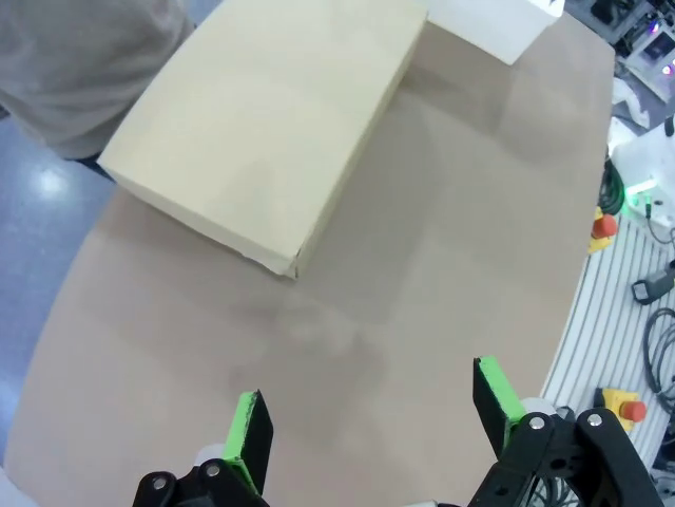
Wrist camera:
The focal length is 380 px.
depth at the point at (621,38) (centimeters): 168
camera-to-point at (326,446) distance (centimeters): 40
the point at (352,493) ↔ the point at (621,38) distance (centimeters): 280
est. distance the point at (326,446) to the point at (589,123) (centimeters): 63
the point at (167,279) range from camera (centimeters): 42
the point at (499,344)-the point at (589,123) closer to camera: point at (499,344)
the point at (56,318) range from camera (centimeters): 39
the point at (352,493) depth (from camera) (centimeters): 39
